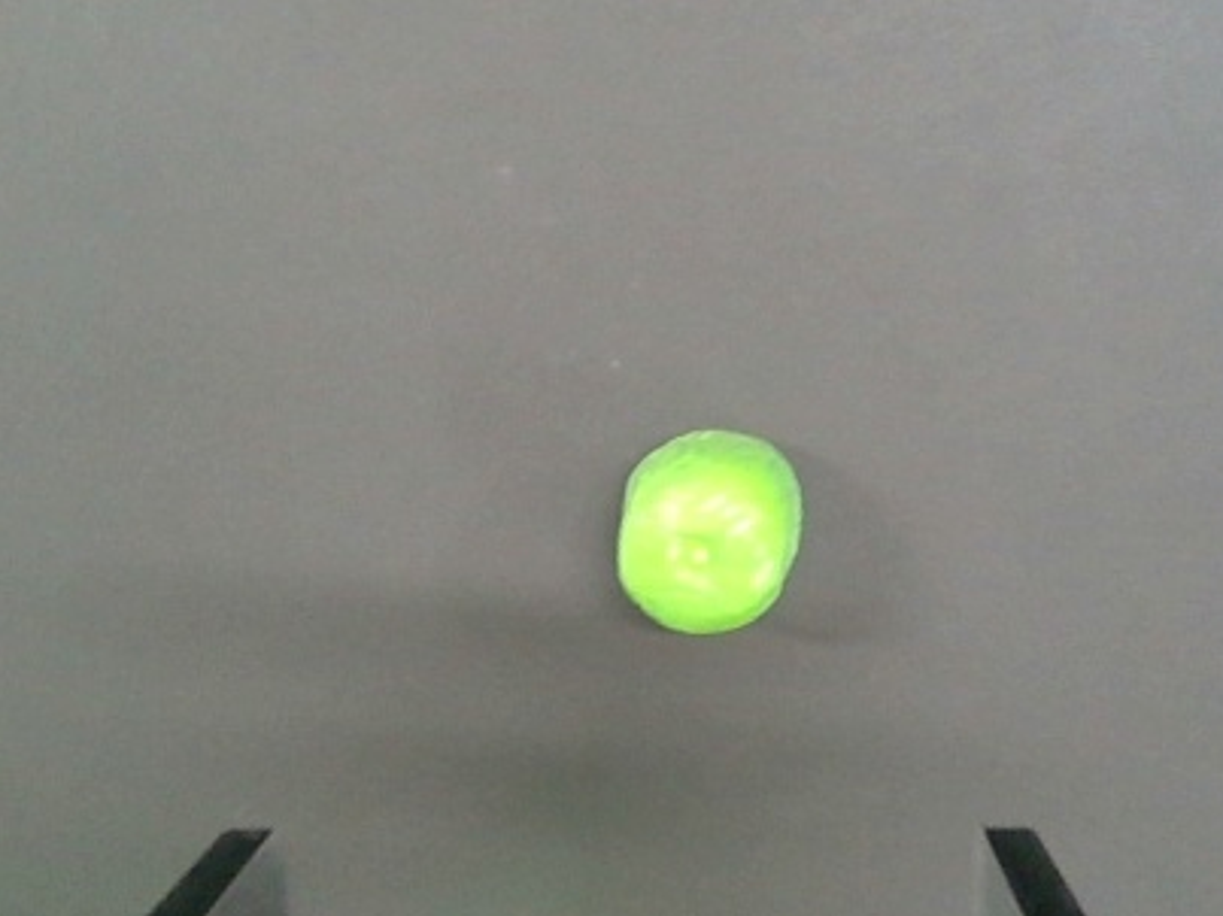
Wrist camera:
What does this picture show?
A shiny, rounded bright green object sits on a plain gray surface, with the dark tips of two gripper fingers at the bottom edge.
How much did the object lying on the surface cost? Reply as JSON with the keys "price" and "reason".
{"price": null, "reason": "The price can't be told from the photo."}
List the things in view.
Round green object, gray surface, two gripper fingertips
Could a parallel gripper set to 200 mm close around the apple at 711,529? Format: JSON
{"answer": true}
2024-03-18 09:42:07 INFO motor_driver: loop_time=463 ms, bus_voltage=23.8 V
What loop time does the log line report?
The log line reports a loop time of 463 ms.
